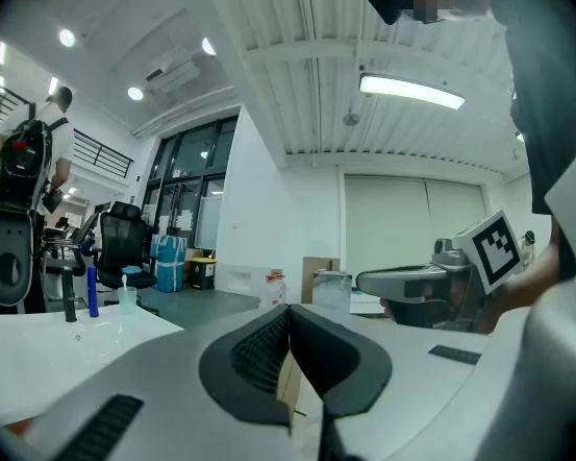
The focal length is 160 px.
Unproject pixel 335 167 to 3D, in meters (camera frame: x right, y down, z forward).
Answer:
(0.869, -1.139, 2.670)

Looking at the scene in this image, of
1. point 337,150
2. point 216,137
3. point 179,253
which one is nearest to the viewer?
point 179,253

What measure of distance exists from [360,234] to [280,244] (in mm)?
1387

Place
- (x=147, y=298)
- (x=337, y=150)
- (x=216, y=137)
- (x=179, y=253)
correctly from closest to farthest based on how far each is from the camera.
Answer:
(x=147, y=298) < (x=179, y=253) < (x=337, y=150) < (x=216, y=137)

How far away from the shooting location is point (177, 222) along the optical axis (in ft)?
11.44

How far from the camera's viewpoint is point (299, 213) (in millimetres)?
2675

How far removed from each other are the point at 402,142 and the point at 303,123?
1.63 metres

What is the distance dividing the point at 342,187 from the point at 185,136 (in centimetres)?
497.3

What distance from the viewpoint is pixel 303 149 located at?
2629 mm

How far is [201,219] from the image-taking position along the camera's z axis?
3418 mm

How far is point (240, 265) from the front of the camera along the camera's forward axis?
2633 millimetres

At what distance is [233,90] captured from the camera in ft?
9.92

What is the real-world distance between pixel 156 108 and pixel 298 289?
6727 mm

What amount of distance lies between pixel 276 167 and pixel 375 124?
1.81 meters

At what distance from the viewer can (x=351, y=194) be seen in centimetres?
268.7

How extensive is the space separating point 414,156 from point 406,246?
1.65 meters

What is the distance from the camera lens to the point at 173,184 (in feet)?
12.06

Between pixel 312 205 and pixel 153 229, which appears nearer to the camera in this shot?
pixel 312 205

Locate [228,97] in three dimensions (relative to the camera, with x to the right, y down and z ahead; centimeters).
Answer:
(-155.5, -351.6, 325.4)

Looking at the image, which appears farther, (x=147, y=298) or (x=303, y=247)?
(x=303, y=247)

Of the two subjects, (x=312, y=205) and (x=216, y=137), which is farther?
(x=216, y=137)

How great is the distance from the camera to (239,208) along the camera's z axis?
114.21 inches

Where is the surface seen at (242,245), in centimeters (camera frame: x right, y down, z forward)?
(-83.1, 27.6, 278.0)
